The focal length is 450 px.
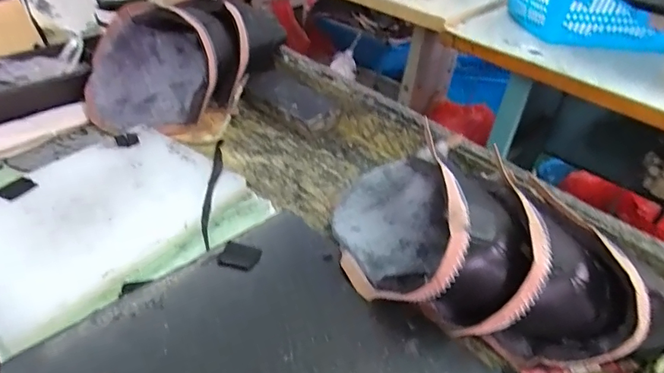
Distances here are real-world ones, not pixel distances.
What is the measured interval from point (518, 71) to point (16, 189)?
1204mm

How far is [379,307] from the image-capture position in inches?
17.51

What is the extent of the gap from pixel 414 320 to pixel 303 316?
10.7 cm

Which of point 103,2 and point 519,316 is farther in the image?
point 103,2

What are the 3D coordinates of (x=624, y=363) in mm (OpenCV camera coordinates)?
(289, 175, 448)

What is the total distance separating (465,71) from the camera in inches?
82.71

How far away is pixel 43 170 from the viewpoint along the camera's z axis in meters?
0.562

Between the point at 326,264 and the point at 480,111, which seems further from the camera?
the point at 480,111

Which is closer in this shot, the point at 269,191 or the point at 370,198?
the point at 370,198

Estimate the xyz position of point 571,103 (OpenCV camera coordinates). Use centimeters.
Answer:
(84.7, -29.6, 161.1)

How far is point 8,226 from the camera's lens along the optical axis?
477mm

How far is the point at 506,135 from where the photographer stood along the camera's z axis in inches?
52.92

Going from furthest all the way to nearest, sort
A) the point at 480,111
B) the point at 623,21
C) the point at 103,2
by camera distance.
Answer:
the point at 480,111, the point at 623,21, the point at 103,2

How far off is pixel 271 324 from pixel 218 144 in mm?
350

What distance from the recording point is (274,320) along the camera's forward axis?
41.9cm

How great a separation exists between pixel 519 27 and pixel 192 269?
133.2cm

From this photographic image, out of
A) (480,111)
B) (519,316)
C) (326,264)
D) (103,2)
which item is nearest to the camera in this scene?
(519,316)

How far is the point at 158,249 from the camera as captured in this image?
0.496 meters

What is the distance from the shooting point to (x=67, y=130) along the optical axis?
2.198 ft

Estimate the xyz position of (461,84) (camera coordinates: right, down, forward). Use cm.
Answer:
(61.4, -48.5, 215.1)

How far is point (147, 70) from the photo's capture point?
2.340 feet

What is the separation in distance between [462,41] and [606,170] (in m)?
0.671

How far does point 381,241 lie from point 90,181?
36.0 cm
